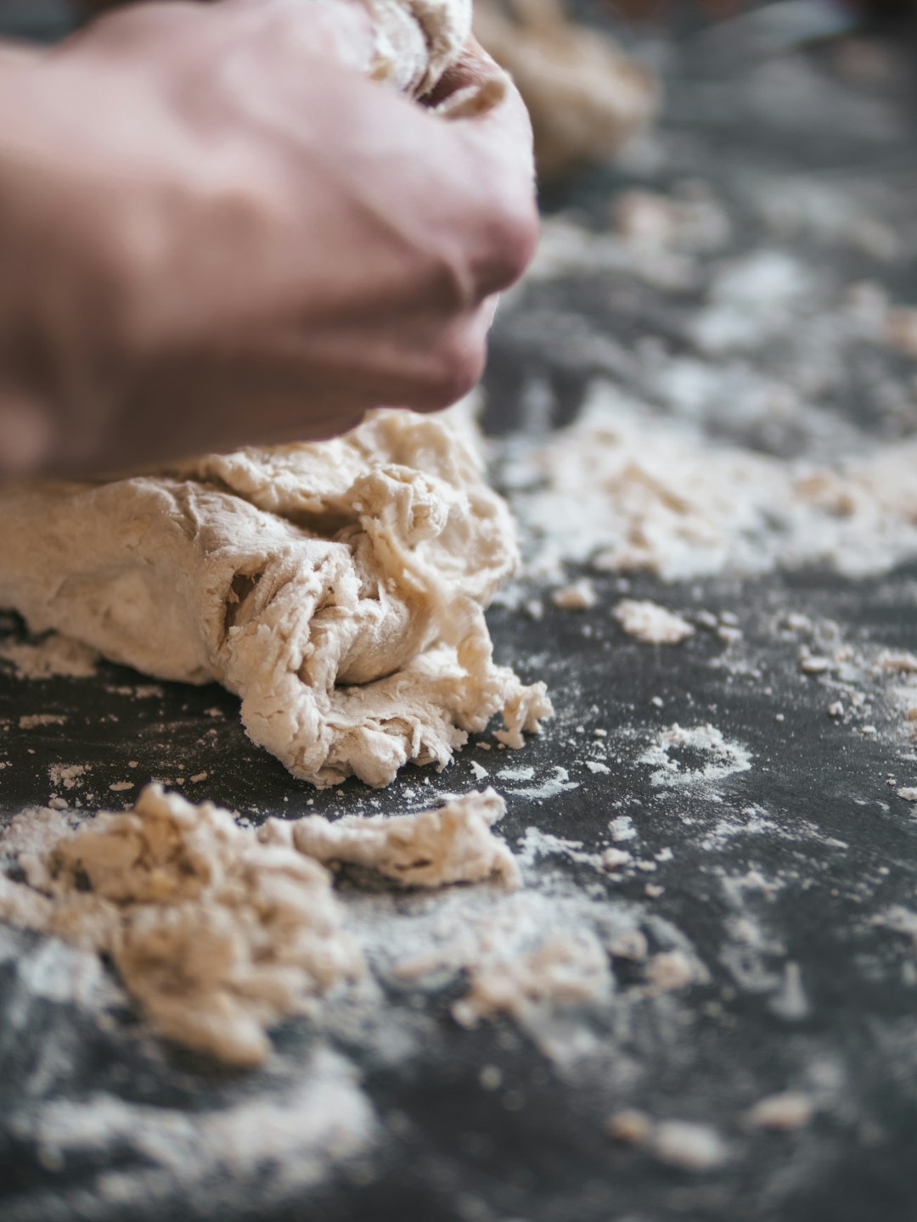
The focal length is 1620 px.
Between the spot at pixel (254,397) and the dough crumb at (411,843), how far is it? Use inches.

About 4.0 inches

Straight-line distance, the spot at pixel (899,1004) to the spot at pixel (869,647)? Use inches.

About 5.5 inches

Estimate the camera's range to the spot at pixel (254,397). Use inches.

About 11.9 inches

